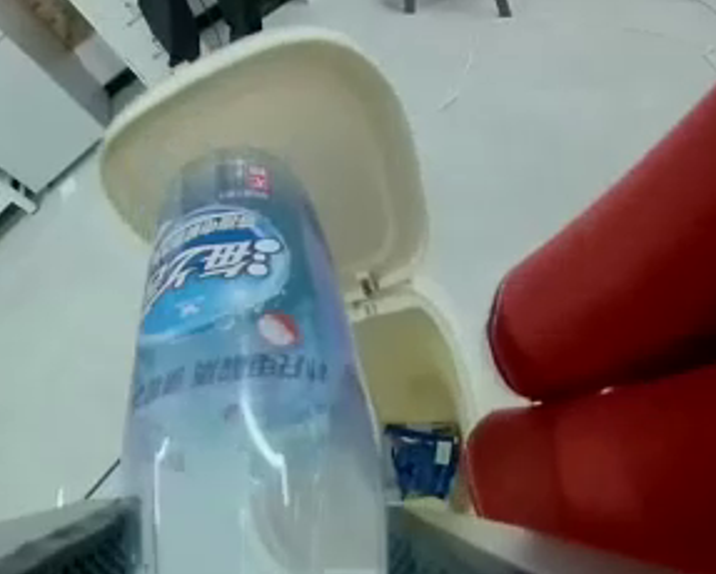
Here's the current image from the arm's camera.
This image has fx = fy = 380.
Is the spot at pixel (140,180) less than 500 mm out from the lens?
Yes
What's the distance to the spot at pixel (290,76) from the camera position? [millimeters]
Close to 164 mm.
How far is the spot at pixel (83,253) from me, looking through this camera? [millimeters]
Approximately 1174 mm.
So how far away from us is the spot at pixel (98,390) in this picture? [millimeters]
I'd say 883 mm.
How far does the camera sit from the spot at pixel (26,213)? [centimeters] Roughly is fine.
Roughly 148 cm.
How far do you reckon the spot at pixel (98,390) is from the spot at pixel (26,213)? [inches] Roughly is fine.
Roughly 53 in.
